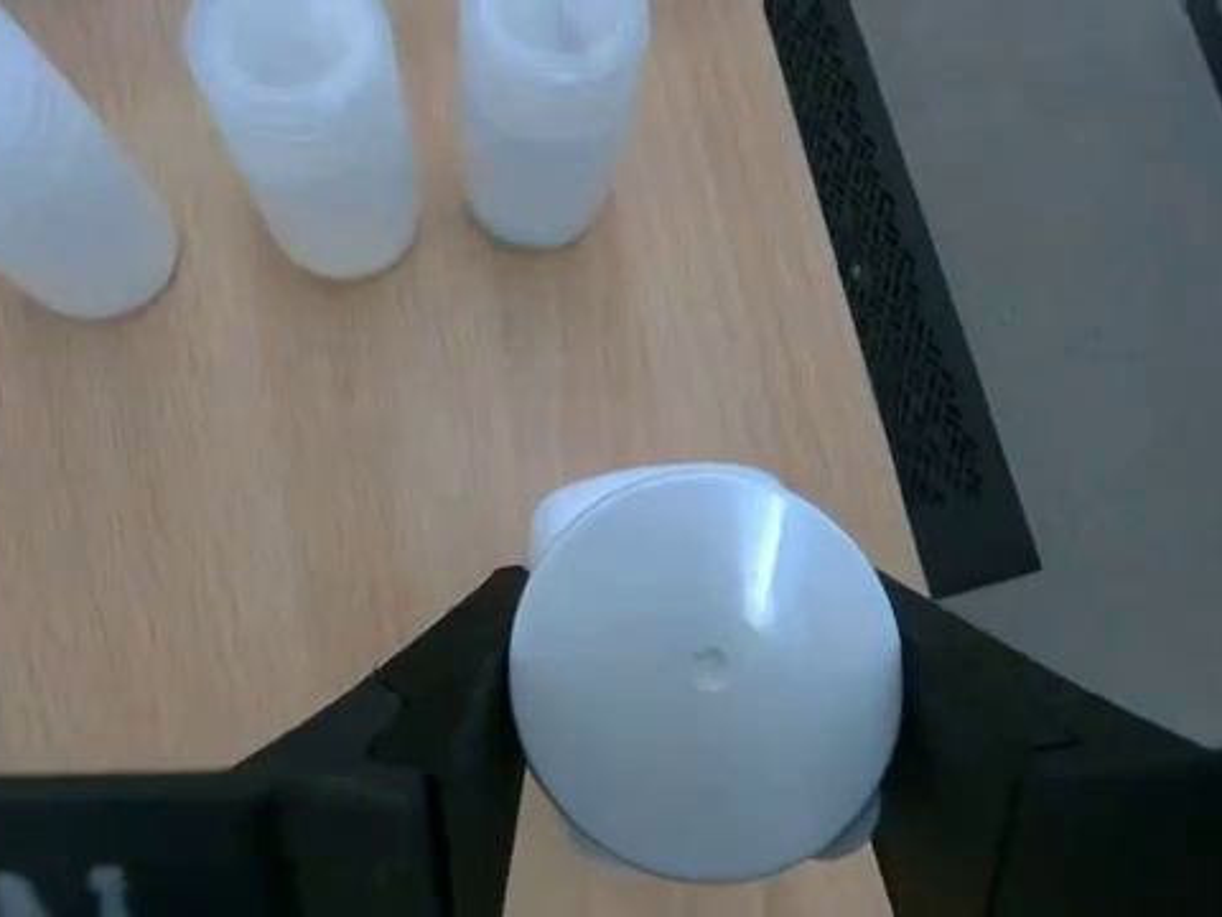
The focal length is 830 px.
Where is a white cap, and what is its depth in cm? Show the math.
Position in the image: (709, 673)
Edge pixels: (510, 673), (899, 673)
Size in the image = 899 − 510 = 389 px
Actual size ≈ 3.9 cm
Distance from the camera = focal length × actual size / size in the image = 830 × 3.9 / 389 = 8.3 cm
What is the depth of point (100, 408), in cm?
17.1
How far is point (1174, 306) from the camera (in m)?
1.199
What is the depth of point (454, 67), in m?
0.198
